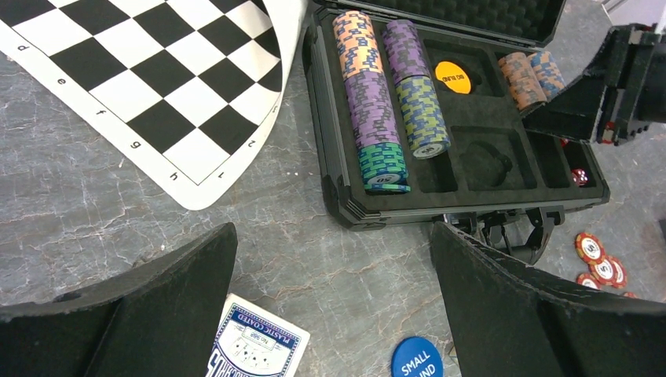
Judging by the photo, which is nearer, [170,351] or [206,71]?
[170,351]

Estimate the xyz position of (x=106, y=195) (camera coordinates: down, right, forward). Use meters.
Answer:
(0.005, -0.167, 0.243)

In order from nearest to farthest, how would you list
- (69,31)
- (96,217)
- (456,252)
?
(456,252) → (96,217) → (69,31)

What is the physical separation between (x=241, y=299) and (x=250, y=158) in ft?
0.381

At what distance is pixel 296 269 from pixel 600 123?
303 millimetres

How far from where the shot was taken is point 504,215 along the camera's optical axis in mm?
311

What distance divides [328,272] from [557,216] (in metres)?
0.244

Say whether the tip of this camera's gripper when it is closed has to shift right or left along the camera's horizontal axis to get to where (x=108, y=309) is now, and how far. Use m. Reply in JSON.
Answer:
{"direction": "left", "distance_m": 0.043}

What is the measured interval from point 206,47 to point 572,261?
1.522 ft

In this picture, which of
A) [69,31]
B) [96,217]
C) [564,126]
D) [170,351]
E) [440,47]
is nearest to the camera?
[170,351]

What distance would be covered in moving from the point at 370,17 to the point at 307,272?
0.251 meters

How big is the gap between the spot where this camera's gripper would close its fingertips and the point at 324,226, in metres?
0.149

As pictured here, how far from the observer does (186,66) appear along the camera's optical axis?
301 millimetres

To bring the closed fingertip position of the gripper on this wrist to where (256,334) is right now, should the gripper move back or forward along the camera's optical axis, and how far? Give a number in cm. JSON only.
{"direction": "forward", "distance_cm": 8.2}

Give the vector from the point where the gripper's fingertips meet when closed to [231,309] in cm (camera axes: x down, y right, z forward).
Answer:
(6.3, -7.1, 8.1)

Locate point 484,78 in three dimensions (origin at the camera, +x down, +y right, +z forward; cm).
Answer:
(-12.8, 16.9, 39.0)

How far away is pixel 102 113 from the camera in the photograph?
261 millimetres

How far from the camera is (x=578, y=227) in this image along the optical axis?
424mm

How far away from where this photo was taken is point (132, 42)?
29.0 centimetres

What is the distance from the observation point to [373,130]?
27.0 cm

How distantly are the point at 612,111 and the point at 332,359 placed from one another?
0.320 m

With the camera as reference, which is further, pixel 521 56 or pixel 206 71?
pixel 521 56

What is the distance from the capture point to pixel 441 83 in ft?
1.166

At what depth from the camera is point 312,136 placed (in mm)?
326

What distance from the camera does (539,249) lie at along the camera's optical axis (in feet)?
1.140

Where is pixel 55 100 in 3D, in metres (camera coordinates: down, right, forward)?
(-0.067, -0.213, 0.253)

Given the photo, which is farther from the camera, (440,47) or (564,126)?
(440,47)
